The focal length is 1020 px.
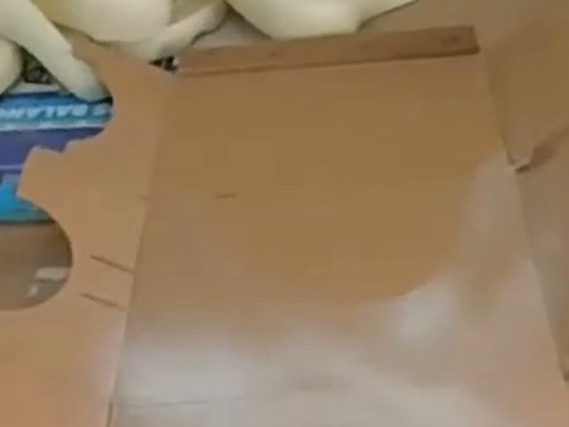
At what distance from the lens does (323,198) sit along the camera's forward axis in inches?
38.05

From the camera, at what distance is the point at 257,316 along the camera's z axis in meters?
0.876

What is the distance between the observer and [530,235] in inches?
35.46

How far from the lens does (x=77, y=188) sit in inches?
37.89

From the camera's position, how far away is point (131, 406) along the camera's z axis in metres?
0.815

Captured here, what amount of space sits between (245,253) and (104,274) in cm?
12.7

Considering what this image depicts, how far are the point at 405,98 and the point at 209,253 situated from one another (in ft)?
0.934

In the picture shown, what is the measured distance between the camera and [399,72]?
3.642ft

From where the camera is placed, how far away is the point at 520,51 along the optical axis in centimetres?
112.4

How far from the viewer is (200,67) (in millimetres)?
1187

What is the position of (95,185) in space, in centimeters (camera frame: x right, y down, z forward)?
(-17.9, -2.7, 97.2)

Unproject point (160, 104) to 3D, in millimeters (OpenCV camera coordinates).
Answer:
(-133, -118, 1098)

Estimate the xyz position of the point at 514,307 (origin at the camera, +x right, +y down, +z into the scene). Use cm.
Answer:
(19.1, 7.8, 84.6)

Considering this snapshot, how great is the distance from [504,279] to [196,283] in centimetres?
26.9

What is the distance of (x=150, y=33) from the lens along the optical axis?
3.992ft

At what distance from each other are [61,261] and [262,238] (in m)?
0.187
